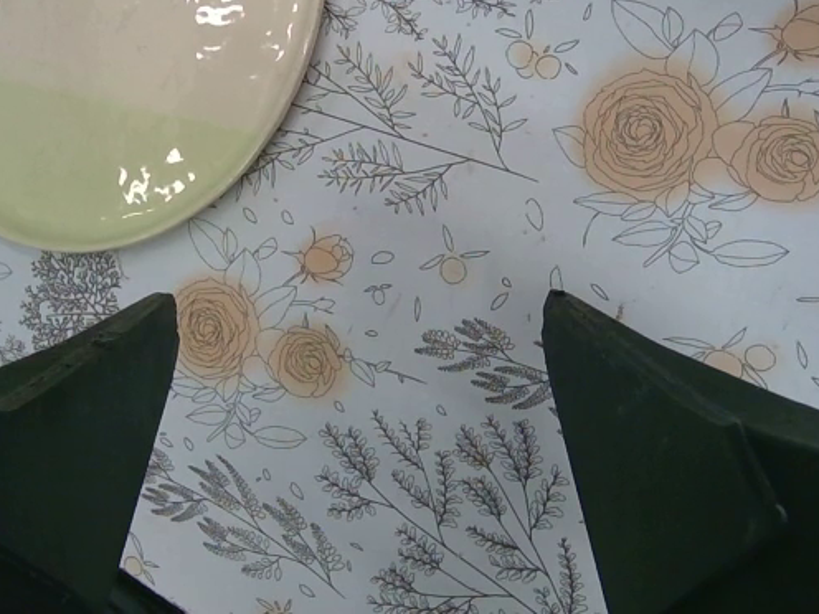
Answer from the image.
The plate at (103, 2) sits 7.4 inches from the gripper's fingertips.
